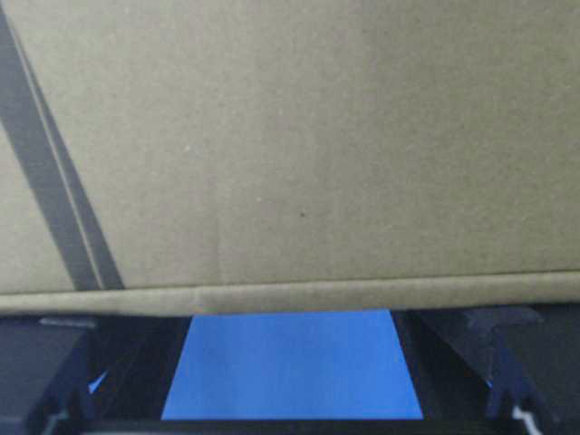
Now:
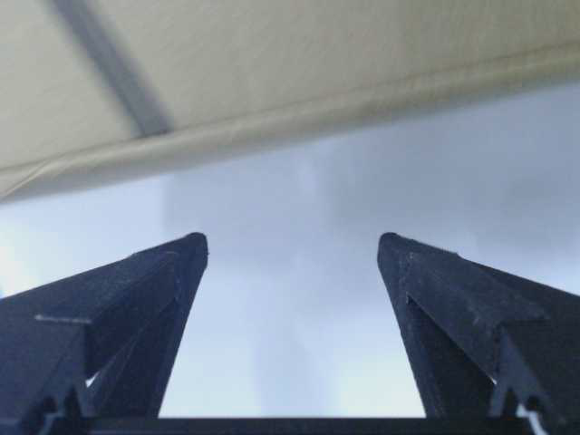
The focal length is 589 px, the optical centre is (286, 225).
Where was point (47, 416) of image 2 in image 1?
on the gripper
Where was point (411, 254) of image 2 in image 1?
on the gripper
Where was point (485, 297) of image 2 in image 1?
on the gripper
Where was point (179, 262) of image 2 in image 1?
on the gripper
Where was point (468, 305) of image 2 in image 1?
on the gripper
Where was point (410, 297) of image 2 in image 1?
on the gripper
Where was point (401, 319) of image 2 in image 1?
on the gripper
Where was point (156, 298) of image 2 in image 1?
on the gripper
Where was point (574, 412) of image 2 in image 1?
on the gripper
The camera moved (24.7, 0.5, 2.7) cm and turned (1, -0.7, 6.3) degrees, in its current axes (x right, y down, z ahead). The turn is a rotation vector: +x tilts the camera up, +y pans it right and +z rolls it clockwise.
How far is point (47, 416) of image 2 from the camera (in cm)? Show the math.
In image 1: it moves with the camera, so can't triangulate
Depth by eye ≈ 7.8 cm
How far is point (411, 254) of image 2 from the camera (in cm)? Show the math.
In image 1: it moves with the camera, so can't triangulate
Depth by eye ≈ 12.7 cm
